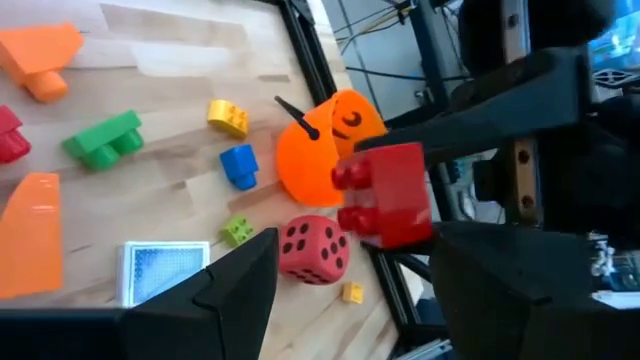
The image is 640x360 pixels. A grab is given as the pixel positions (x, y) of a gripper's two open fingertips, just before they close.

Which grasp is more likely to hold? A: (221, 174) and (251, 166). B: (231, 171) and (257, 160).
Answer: A

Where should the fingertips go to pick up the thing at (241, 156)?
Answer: [[231, 144], [242, 195]]

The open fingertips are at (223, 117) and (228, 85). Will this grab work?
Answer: No

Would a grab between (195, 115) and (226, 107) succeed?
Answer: No

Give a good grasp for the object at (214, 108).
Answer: [[214, 139], [227, 94]]

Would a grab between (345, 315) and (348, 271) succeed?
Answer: Yes

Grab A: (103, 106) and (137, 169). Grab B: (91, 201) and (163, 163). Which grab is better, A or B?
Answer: A

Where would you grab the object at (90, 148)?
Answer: [[88, 120], [126, 169]]

